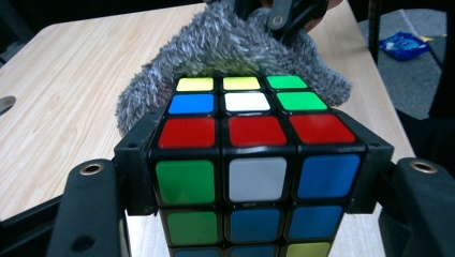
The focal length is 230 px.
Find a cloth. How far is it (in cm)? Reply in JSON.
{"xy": [231, 48], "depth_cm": 11.5}
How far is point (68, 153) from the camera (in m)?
0.263
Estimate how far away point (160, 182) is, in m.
0.071
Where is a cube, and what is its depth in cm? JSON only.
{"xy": [252, 161], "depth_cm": 6.8}
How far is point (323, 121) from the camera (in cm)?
8.0
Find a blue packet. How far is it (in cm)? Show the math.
Location: (402, 45)
Opposite edges: (388, 53), (420, 39)
Size in pixels = sqrt((420 - 388)^2 + (53 - 39)^2) = 35 px
True size: about 16.8 cm
Depth = focal length * true size / size in pixels = 230 * 16.8 / 35 = 110.4 cm
